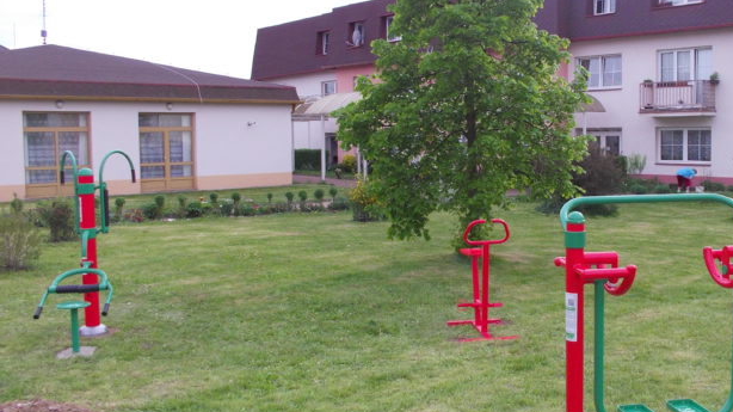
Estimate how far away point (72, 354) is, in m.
6.66
